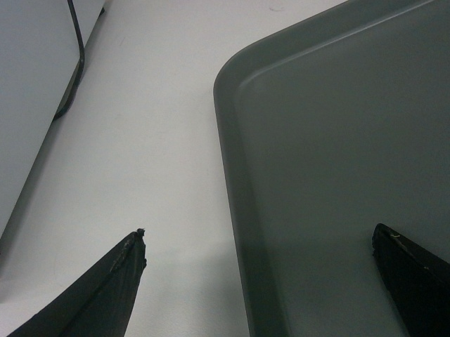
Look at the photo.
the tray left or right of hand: right
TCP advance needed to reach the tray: 7cm
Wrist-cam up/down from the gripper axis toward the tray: up
